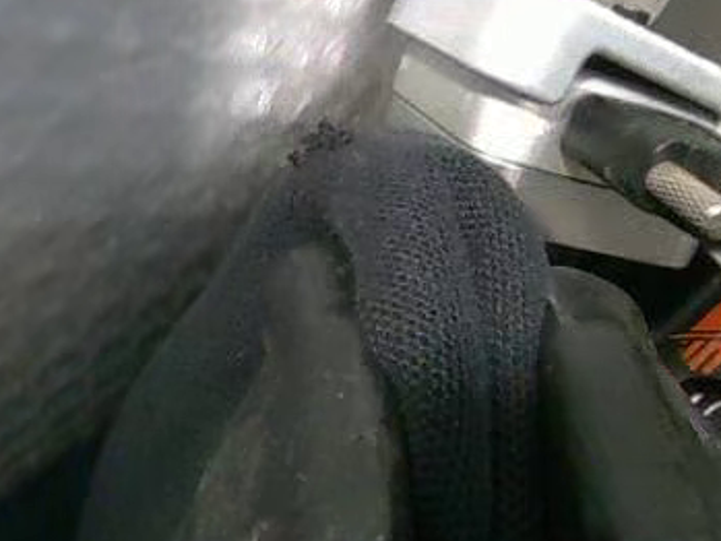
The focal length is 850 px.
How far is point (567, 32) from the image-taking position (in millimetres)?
95

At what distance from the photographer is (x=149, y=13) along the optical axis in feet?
0.308

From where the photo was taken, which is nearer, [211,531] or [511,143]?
[211,531]

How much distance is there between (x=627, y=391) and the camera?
0.069 m

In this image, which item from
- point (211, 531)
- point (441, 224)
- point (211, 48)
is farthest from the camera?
point (211, 48)

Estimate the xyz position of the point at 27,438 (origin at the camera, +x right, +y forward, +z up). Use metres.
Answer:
(-0.054, 0.140, -0.027)

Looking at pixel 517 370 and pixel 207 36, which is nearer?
pixel 517 370

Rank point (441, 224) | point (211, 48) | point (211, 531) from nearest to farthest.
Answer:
point (211, 531), point (441, 224), point (211, 48)

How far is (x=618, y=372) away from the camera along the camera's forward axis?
0.071m

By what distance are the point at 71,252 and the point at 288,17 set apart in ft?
0.142

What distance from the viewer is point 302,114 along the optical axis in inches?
5.08

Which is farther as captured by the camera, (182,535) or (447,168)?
(447,168)

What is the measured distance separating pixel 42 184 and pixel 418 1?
0.183 ft

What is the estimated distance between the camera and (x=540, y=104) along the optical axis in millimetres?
102

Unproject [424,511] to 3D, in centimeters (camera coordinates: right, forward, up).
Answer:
(0.5, 7.1, -2.0)

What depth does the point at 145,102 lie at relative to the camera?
0.103 meters

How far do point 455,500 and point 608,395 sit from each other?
0.015 metres

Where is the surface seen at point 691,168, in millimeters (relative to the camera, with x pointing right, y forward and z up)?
(36, 90, 11)

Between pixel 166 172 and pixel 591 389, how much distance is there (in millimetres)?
69

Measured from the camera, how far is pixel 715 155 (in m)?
0.089

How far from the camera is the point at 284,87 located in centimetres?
12.1

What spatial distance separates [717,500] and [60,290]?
0.290ft
